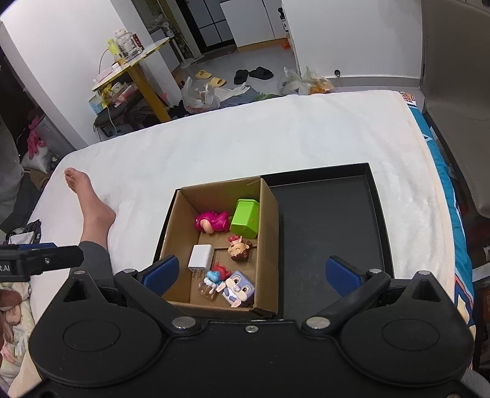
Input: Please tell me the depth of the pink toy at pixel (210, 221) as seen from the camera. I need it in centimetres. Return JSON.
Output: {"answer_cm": 40.6}
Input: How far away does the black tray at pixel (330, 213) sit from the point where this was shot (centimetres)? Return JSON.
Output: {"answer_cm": 38.9}
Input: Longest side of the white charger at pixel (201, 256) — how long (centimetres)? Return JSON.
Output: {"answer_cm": 5.7}
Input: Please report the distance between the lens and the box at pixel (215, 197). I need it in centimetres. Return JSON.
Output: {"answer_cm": 39.7}
